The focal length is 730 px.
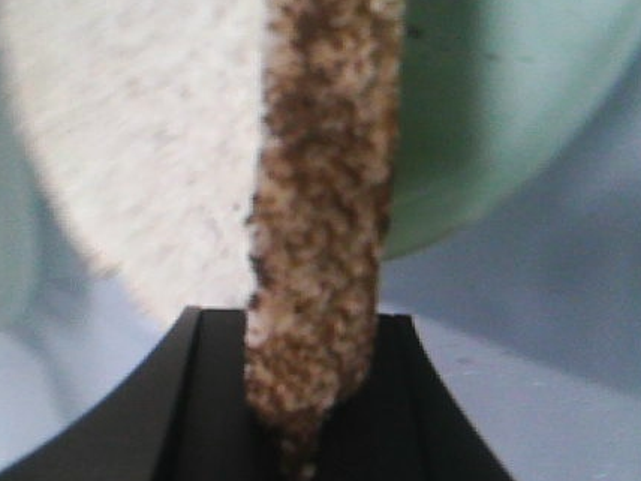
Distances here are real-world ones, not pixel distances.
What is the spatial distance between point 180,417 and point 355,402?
0.069ft

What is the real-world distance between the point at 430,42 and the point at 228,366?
70 millimetres

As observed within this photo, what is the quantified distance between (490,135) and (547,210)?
0.063ft

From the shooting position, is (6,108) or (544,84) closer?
(544,84)

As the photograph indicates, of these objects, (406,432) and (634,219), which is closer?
(406,432)

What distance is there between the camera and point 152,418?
0.274ft

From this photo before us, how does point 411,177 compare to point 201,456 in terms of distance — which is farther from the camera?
point 411,177

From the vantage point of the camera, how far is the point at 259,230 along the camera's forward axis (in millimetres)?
80

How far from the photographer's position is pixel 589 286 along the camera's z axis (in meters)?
0.136

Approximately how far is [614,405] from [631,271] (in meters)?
0.028

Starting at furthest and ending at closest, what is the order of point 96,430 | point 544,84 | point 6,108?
point 6,108
point 544,84
point 96,430

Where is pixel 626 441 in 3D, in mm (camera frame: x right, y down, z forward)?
(57, 37, 142)

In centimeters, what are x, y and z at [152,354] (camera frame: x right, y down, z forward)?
(-2.2, 1.5, 9.8)

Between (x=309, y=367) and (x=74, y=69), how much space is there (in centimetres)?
9.4

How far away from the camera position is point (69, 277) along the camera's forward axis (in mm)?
293

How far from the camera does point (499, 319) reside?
0.499ft

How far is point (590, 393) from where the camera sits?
0.470ft

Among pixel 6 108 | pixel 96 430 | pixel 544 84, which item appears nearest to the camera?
pixel 96 430

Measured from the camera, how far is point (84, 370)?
0.309 meters

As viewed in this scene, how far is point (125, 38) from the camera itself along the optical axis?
0.136 m

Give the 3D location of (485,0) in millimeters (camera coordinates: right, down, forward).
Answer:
(28, -41, 124)

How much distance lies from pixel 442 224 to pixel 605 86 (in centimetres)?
4.0

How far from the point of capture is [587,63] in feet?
0.368
